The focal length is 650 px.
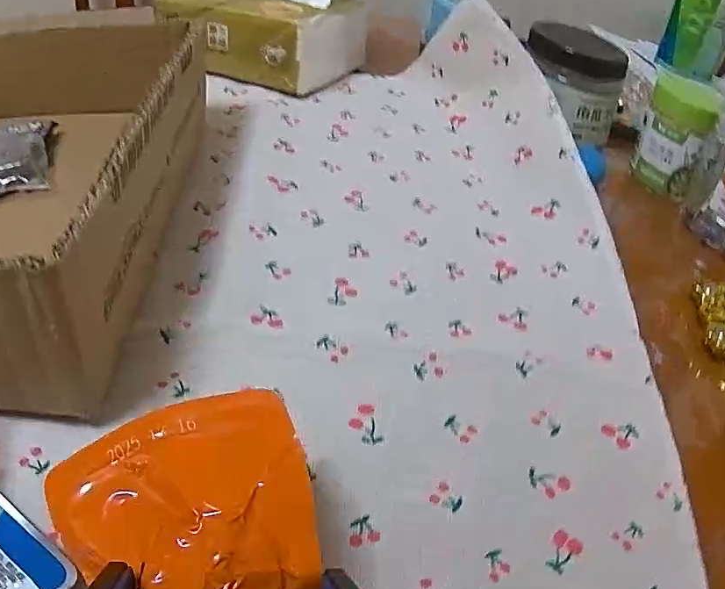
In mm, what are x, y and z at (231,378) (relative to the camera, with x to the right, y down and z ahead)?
(-51, 32, 249)

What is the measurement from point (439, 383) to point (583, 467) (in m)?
0.067

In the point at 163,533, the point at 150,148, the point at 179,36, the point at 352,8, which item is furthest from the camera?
the point at 352,8

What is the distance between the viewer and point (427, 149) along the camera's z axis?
409mm

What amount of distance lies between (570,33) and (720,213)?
15.6 cm

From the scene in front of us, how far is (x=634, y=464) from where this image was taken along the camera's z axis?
246 mm

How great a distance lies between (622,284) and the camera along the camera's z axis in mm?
319

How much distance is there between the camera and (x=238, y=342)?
263 millimetres

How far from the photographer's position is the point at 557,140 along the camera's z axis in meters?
0.372

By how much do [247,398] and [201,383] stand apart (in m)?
0.088

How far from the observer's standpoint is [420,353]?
27.3cm

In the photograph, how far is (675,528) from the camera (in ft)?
0.739

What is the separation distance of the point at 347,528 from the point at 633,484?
11.9 centimetres

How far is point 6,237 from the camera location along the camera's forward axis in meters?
0.282

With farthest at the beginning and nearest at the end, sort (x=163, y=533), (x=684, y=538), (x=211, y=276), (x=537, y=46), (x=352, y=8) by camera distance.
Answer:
(x=352, y=8)
(x=537, y=46)
(x=211, y=276)
(x=684, y=538)
(x=163, y=533)

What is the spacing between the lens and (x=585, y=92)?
404 mm

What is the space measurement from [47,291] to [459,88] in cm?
34.8

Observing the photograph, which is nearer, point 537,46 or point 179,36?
point 179,36

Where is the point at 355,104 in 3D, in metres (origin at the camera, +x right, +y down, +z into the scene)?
(0.000, -0.134, 0.448)

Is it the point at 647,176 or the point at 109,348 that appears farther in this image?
the point at 647,176

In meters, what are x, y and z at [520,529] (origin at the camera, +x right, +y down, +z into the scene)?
(0.058, 0.080, 0.217)

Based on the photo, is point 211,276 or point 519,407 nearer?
point 519,407

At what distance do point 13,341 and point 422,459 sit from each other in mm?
149
